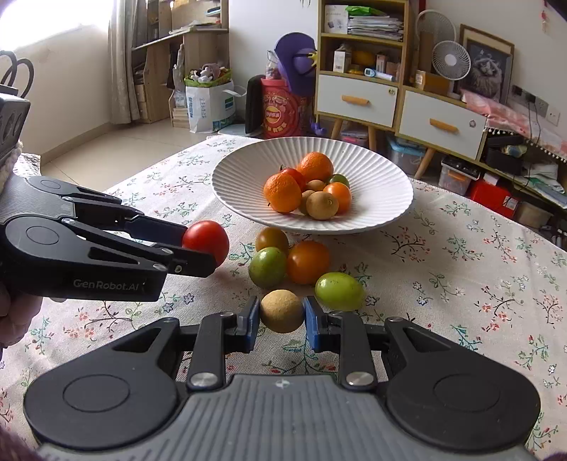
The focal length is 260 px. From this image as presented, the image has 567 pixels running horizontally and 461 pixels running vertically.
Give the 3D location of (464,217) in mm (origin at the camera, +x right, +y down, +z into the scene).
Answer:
(229, -29, 270)

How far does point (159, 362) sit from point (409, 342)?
0.240ft

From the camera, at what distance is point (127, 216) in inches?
6.50

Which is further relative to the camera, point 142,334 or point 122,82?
point 122,82

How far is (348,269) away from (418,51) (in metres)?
1.112

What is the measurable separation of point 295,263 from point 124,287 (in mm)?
121

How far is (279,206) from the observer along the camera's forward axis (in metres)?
0.224

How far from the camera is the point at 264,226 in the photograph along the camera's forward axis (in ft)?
0.836

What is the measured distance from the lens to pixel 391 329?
0.266 feet

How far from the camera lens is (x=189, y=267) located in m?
0.156

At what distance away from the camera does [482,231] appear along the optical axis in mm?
253

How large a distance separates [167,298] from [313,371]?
121 millimetres

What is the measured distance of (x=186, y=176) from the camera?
1.114 feet

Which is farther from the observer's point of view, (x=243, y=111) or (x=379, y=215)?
(x=243, y=111)

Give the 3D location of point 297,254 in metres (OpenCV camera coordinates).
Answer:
(0.012, 0.010, 0.194)

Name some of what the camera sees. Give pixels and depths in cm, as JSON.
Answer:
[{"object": "tan round fruit", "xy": [282, 311], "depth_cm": 12.2}, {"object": "green-red tomato", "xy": [268, 266], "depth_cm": 18.6}, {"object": "red tomato", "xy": [206, 241], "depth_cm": 18.0}, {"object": "dark orange tomato", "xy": [272, 240], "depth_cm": 20.8}, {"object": "white ribbed bowl", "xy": [383, 199], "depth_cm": 24.5}, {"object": "green fruit", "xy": [339, 291], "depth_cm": 16.8}]

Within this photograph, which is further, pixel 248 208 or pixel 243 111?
pixel 243 111

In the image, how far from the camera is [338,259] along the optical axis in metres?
0.218
